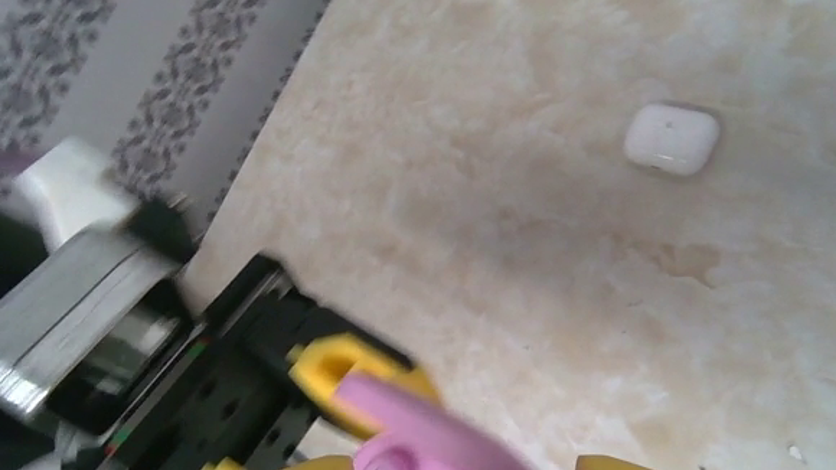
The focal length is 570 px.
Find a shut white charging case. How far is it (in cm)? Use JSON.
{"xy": [672, 139], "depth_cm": 38.5}
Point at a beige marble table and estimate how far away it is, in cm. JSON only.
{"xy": [577, 248], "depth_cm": 41.9}
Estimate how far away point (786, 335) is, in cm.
33.3
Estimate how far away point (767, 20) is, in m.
0.40
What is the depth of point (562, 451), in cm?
38.1
